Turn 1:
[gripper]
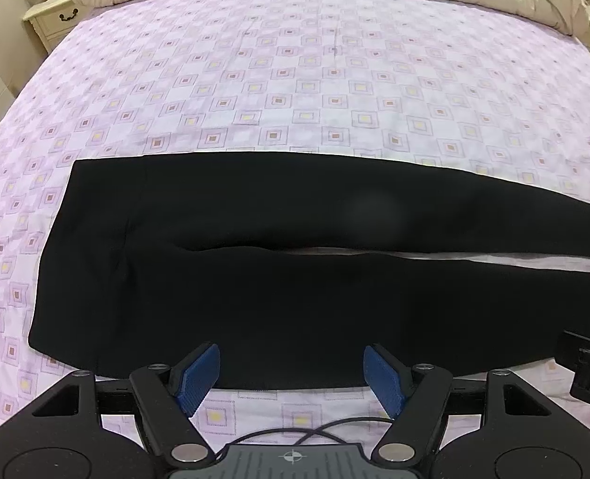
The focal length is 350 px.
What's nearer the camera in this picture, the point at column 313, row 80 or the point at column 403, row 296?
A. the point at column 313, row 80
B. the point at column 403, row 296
B.
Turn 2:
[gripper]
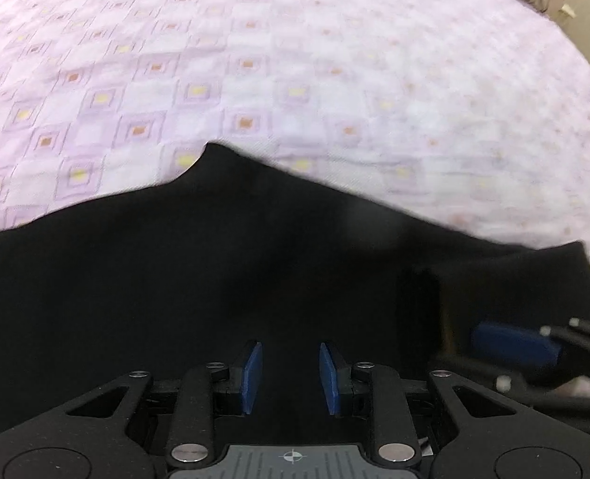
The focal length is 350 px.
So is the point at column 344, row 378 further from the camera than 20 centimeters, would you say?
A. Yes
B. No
B.
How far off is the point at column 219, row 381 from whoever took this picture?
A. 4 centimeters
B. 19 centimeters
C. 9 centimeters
C.
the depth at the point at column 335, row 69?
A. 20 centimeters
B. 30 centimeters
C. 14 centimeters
B.
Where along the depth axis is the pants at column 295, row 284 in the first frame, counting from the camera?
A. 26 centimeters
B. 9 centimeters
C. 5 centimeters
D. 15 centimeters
A.
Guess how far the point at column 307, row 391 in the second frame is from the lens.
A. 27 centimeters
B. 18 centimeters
B.
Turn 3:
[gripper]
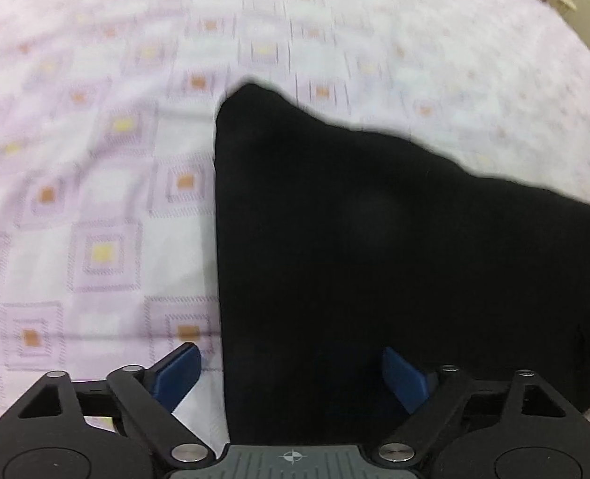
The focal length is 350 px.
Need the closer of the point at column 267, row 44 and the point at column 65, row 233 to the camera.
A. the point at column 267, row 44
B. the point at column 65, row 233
B.
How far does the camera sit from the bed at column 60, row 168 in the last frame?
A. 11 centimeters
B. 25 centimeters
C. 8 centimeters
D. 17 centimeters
D.
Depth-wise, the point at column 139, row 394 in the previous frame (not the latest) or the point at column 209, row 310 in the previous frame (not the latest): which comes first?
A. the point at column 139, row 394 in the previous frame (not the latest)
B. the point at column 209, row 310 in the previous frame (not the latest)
A.
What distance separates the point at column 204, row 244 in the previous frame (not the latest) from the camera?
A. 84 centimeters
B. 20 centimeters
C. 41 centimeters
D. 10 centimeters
B.
